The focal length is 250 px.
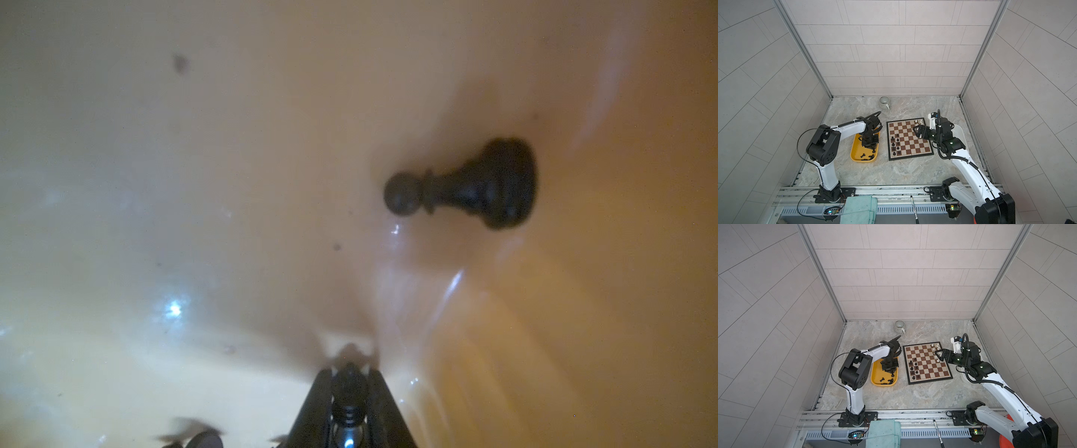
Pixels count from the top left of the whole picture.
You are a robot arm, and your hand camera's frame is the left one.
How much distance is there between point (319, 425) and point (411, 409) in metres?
0.053

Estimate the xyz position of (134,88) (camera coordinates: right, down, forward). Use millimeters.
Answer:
(-35, -24, 42)

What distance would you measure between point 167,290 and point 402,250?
0.204 ft

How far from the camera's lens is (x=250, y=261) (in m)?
0.063

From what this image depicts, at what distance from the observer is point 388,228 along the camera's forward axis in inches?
2.39

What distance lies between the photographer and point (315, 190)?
54 millimetres

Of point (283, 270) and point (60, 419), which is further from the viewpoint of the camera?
point (60, 419)

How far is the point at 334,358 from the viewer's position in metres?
0.087

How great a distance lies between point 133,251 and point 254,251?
27 mm

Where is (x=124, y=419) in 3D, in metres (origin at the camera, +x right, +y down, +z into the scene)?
(-0.088, 0.067, 0.100)

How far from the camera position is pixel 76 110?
0.043 metres

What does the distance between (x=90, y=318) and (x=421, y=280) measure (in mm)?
93

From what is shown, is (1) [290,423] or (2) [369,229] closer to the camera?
(2) [369,229]

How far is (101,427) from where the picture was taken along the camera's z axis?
101 mm

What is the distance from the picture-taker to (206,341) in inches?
3.08

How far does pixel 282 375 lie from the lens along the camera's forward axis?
0.298ft

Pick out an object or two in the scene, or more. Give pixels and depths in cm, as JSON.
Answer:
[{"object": "black pawn", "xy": [466, 185], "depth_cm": 5.4}]
